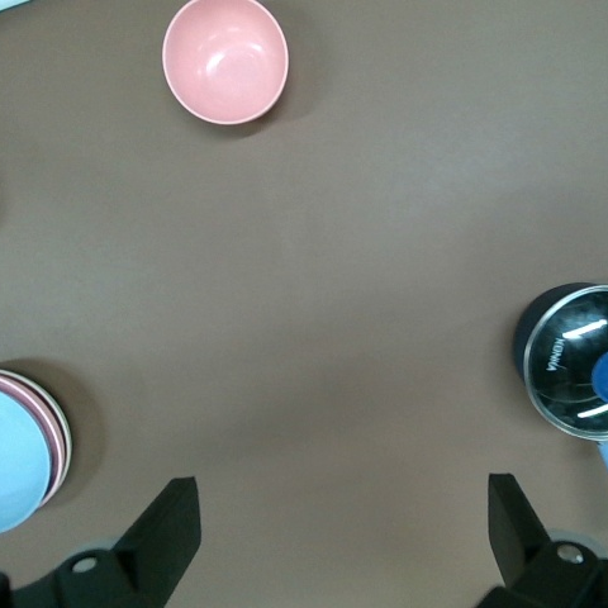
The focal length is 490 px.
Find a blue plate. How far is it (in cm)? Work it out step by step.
Position in the image: (9, 450)
Edges: (9, 397), (9, 528)
Size in the image = 528 - 397 = 131 px
Physical size ≈ 16.7 cm
Distance from the camera = focal length · physical size / size in the image = 490 · 16.7 / 131 = 62.5 cm
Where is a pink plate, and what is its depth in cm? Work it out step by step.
Position in the image: (226, 56)
Edges: (162, 62), (288, 62)
Size in the image = 288 - 162 = 126 px
Physical size ≈ 13.6 cm
Distance from the camera = focal length · physical size / size in the image = 490 · 13.6 / 126 = 52.9 cm
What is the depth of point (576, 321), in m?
0.52
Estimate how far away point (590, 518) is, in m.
0.64
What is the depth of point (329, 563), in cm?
65.9
